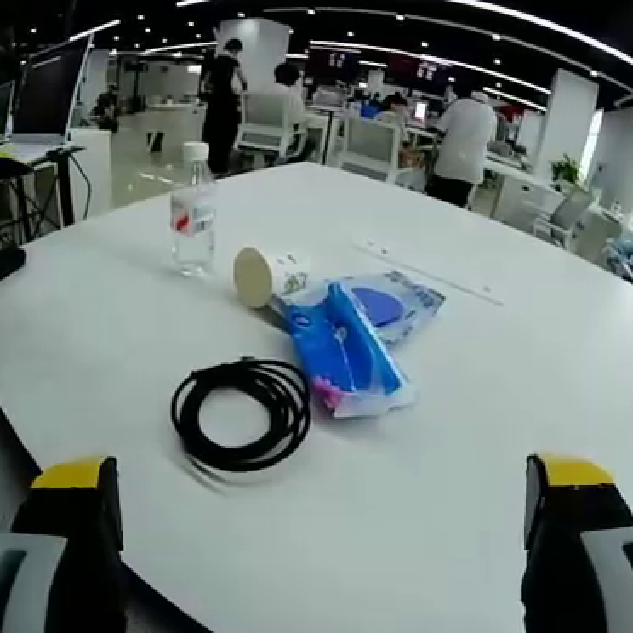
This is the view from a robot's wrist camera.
Q: Does the bottle near (x=194, y=201) appear somewhere other than right of the photo's centre?
A) no
B) yes
A: B)
Q: For the bottle near (x=194, y=201) to be deleted by the crop, which half of the frame should be trimmed off, left or right?
A) right
B) left
A: B)
